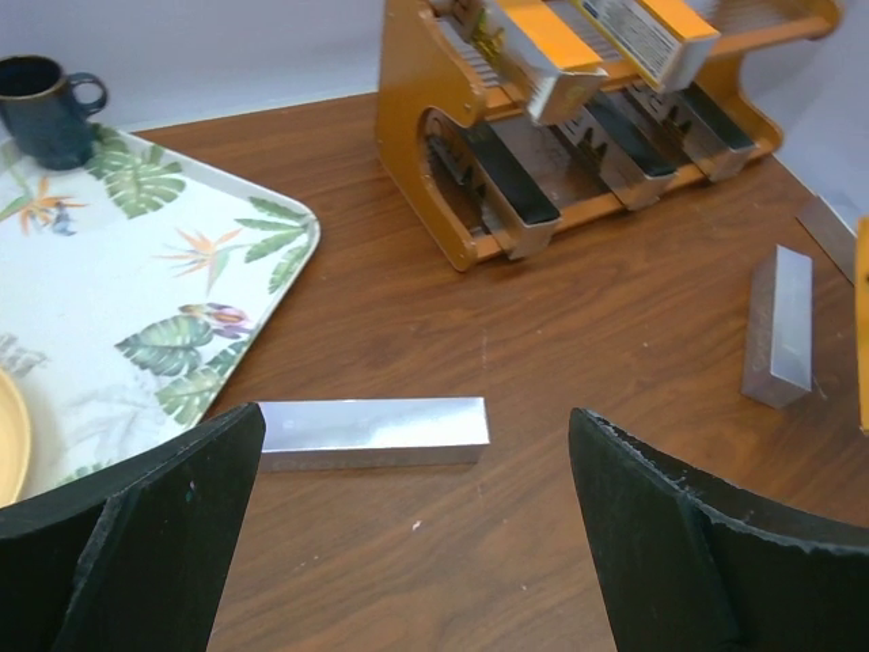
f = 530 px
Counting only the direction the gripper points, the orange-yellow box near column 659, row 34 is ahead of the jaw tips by 38.0 cm.
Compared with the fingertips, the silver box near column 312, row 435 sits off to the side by 8.1 cm left.
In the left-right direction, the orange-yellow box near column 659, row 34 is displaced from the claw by 18.6 cm right.
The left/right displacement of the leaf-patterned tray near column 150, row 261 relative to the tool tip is 24.5 cm left.
